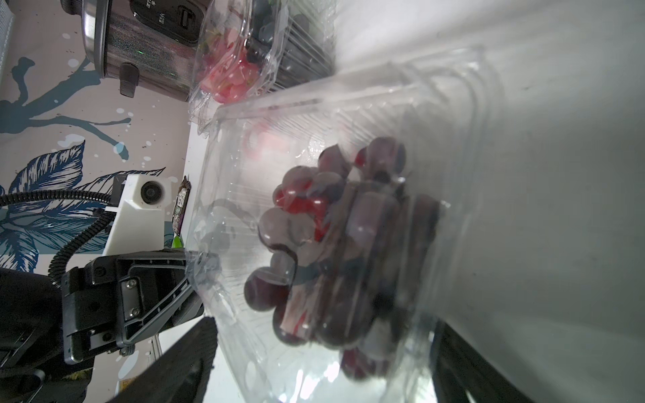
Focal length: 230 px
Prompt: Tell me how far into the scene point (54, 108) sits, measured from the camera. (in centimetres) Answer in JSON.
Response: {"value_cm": 50.4}

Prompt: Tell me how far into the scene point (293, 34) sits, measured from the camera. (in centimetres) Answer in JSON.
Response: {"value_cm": 15.3}

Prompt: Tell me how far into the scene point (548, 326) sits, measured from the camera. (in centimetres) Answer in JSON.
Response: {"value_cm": 8.1}

